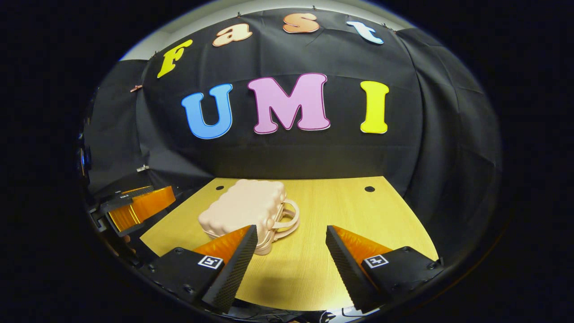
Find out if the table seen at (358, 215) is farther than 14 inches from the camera Yes.
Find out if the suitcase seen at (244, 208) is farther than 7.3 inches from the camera Yes.
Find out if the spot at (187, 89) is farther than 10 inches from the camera Yes.
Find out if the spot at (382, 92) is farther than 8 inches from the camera Yes.
